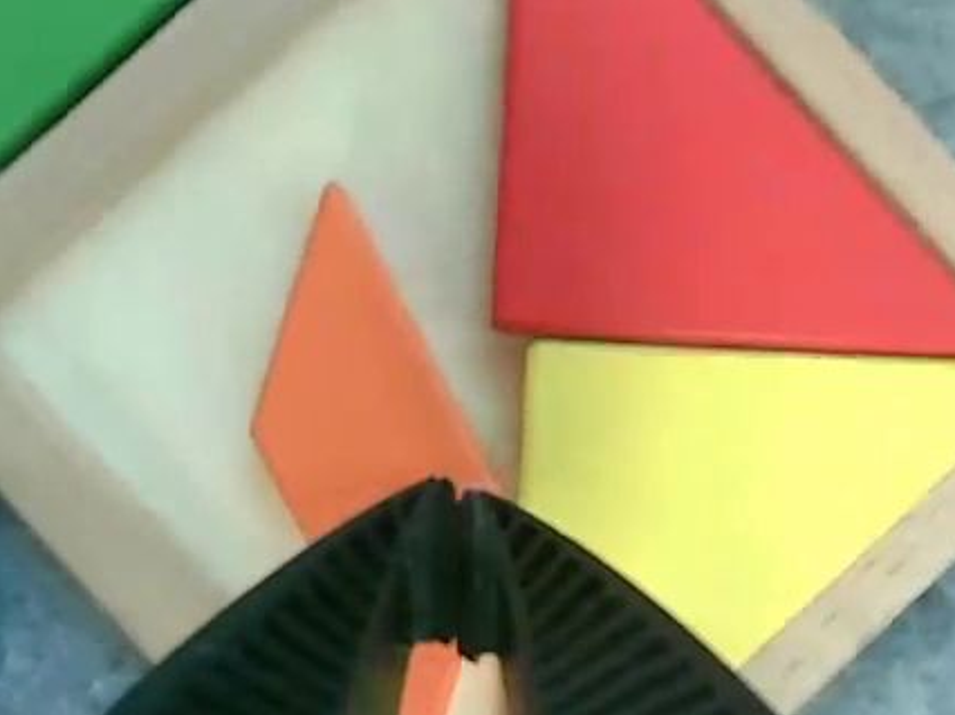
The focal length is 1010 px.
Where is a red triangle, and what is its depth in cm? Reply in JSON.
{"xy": [678, 187], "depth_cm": 13.4}
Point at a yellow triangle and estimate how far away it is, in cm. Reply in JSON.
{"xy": [745, 480], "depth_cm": 13.2}
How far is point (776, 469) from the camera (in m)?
0.132
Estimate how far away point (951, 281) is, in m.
0.135
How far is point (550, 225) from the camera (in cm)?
13.3
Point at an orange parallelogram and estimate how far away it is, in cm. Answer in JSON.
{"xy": [353, 375], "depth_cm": 13.6}
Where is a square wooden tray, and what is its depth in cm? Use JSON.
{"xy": [75, 211], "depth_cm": 13.3}
